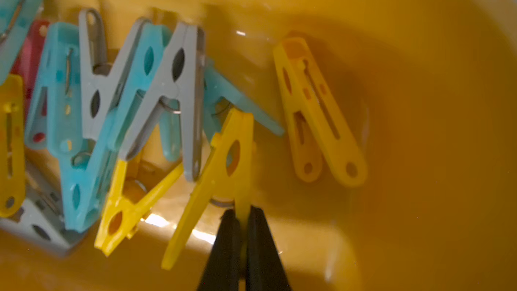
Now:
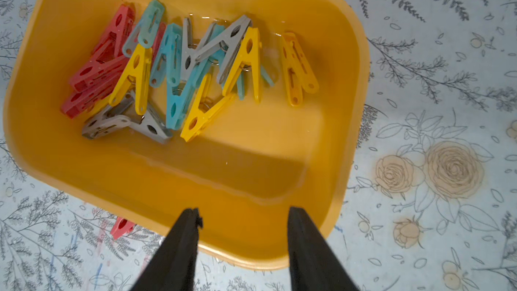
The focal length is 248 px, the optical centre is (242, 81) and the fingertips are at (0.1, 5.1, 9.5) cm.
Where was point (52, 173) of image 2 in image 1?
out of view
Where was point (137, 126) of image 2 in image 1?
[14, 227]
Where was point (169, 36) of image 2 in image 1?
[52, 50]
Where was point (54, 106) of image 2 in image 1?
out of view
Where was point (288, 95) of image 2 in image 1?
[295, 158]
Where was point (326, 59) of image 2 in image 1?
[369, 91]
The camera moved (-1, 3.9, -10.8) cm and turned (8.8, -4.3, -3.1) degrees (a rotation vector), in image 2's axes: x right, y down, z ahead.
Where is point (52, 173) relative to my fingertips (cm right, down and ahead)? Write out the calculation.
Match in image 1: out of view, so can't triangulate
Depth ~ 17.2 cm
Right of the camera ~ -13.3 cm
Down from the camera ~ 6.0 cm
From the fingertips = (right, down, depth) - fingertips = (-13.3, 6.0, 17.2) - (0.1, 5.1, 9.5) = (-13.4, 0.9, 7.7) cm
If I closed now, would that point be between the fingertips? no
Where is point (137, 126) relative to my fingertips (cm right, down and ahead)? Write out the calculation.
Match in image 1: (14, 227)
Lens distortion: small
Corrected for the turn = (14, 227) rotated by (-8.8, 4.3, 3.1) degrees = (17, 258)
Disparity in y = 258 - 126 = 132 px
Pixels from centre = 258 - 81 = 177 px
Depth = (focal length * move down - pixels from centre * move ahead) / disparity = (248 * 3.9 - 177 * (-10.8)) / 132 = (967.2 - (-1911.6)) / 132 = 2878.8 / 132 = 21.8 cm
Right of the camera ~ -9.2 cm
Down from the camera ~ 3.7 cm
From the fingertips = (right, down, depth) - fingertips = (-9.2, 3.7, 21.8) - (0.1, 5.1, 9.5) = (-9.3, -1.4, 12.3) cm
If I closed now, would that point be between the fingertips? no
